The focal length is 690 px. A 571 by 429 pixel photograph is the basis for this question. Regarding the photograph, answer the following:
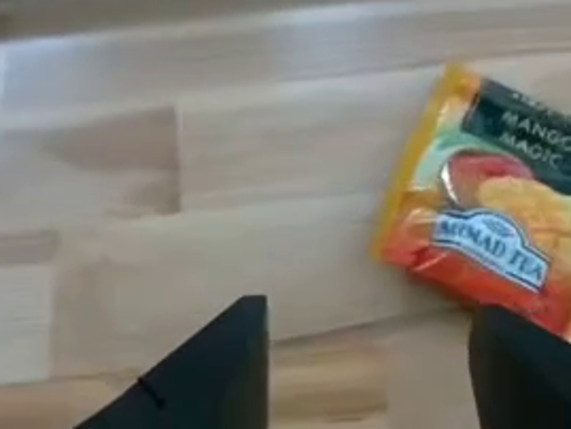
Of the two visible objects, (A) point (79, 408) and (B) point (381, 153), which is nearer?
(A) point (79, 408)

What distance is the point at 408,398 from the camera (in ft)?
0.709

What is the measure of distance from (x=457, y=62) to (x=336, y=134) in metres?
0.059

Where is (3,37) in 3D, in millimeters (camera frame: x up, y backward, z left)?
(76, -297, 120)

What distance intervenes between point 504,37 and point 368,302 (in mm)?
128

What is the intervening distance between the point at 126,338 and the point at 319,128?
108 mm

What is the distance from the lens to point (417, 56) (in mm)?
279

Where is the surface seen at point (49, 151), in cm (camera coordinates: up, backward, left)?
(2.4, -27.0, 9.1)

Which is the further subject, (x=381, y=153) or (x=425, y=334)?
(x=381, y=153)

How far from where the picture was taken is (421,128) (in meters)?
0.236

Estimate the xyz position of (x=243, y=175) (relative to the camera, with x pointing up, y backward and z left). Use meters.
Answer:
(0.015, -0.263, 0.016)

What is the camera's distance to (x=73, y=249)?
250mm

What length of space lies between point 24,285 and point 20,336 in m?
0.019

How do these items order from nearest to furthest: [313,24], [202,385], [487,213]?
[202,385] < [487,213] < [313,24]

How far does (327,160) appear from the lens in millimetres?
264

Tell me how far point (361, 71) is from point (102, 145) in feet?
0.354

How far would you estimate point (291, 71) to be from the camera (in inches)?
11.19

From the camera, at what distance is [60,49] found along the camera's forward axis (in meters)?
0.294

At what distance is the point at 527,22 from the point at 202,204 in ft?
0.505

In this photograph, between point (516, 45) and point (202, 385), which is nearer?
point (202, 385)

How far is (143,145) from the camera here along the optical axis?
0.271 m

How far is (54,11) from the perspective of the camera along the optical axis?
304 millimetres

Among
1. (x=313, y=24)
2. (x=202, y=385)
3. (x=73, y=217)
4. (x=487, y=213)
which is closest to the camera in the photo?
(x=202, y=385)
